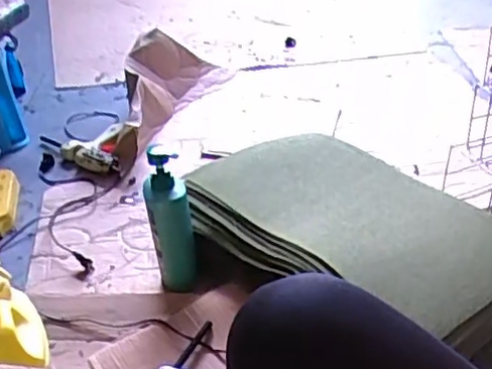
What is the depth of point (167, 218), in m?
1.029
